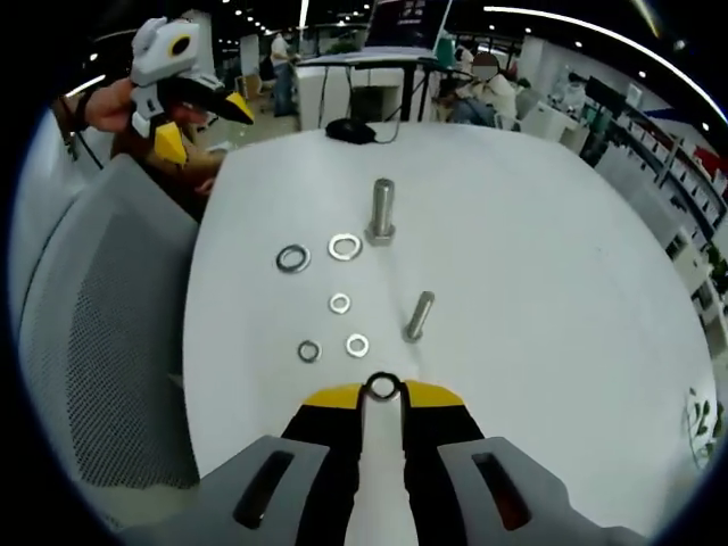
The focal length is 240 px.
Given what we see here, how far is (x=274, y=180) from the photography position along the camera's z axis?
12.93 inches

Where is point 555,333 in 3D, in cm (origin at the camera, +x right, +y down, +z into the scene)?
(19.0, 5.9, 19.3)

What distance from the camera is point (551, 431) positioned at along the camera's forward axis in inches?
5.34

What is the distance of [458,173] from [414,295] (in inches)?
10.10

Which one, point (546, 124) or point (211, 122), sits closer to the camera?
point (546, 124)

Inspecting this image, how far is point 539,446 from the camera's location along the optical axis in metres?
0.130

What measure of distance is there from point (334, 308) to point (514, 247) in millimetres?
225

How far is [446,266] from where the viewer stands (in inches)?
9.37

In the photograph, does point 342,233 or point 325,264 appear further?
point 342,233

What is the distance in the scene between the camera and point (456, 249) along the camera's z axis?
0.253m

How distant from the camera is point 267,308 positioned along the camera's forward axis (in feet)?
0.667

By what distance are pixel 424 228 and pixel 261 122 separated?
12.088ft

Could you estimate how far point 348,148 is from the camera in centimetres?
39.3

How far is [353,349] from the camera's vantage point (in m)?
0.185

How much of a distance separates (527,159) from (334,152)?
45.3 centimetres

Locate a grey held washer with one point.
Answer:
[383,386]

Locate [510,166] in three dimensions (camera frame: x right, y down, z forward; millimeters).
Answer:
(284, -229, 402)

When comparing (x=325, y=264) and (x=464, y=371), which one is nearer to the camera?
(x=464, y=371)
